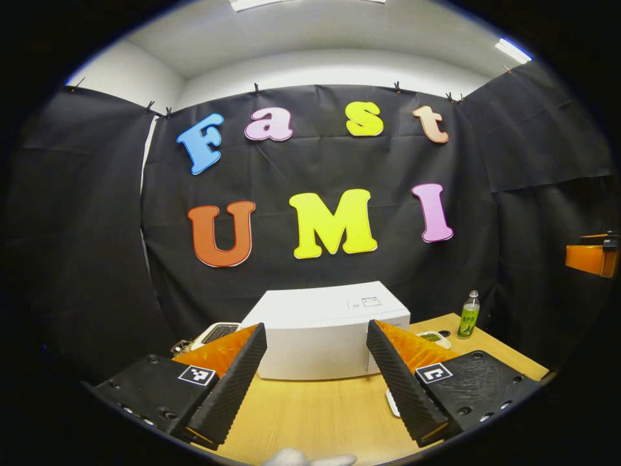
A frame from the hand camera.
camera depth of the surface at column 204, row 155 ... 79 centimeters.
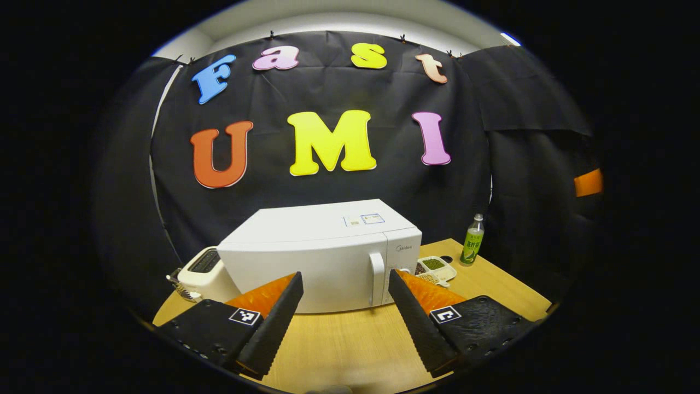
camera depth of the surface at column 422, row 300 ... 9 centimeters.
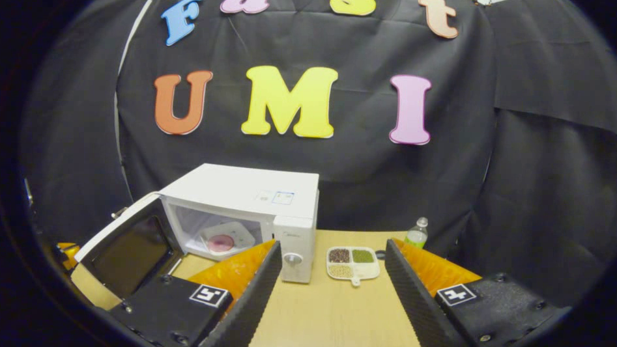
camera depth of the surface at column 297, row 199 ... 51 centimeters.
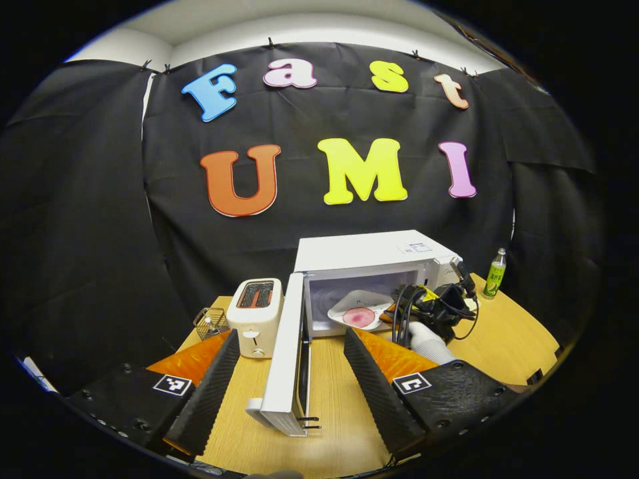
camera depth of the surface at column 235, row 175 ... 70 centimeters.
